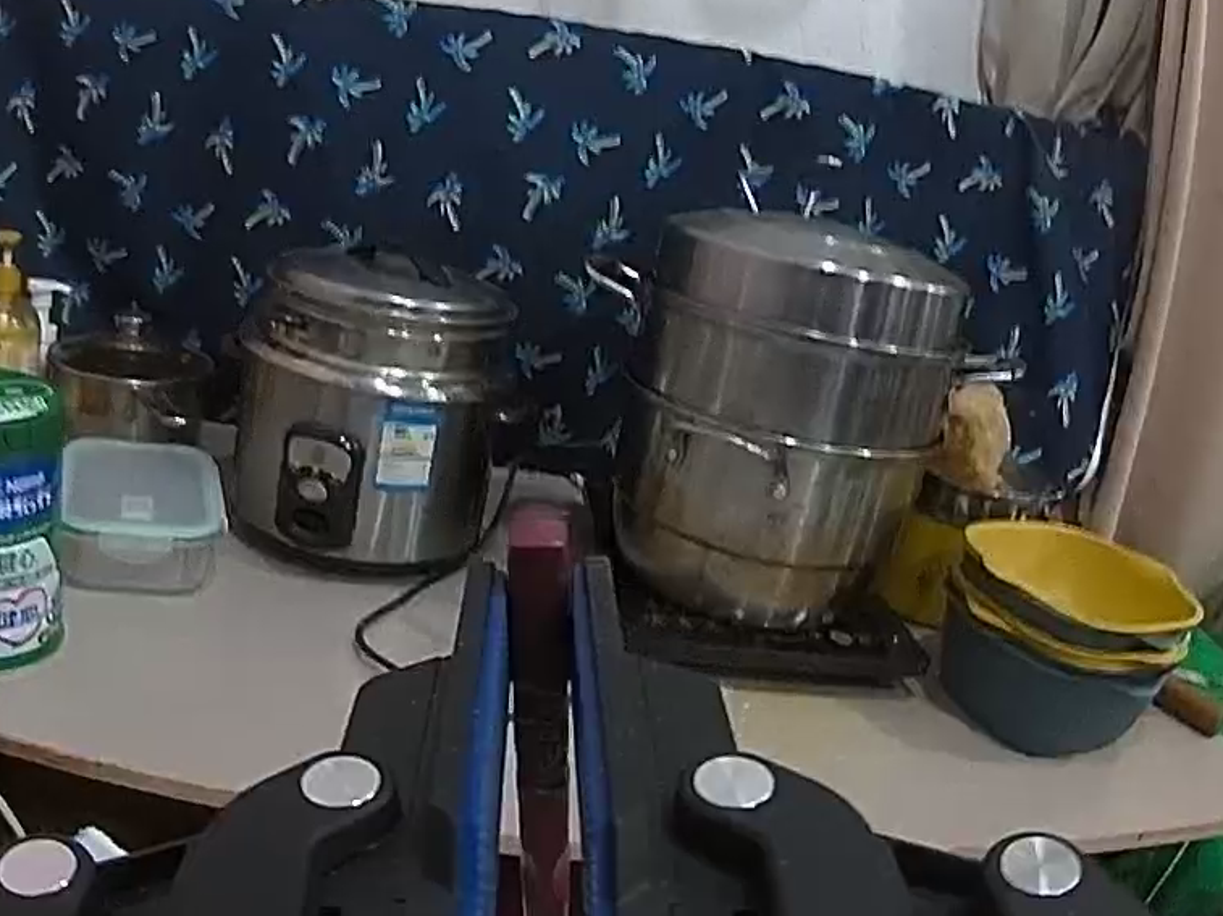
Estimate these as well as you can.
**Toward the blue patterned cloth at pixel (162, 134), does the steel steamer pot at pixel (798, 361) need to move up or down in the image?**
Up

**I'm curious, is the steel steamer pot at pixel (798, 361) narrower than 50 cm? Write 1 for yes and 0 for no.**
1

**In relation to the blue patterned cloth at pixel (162, 134), is the steel steamer pot at pixel (798, 361) right or left in the image?**
Right

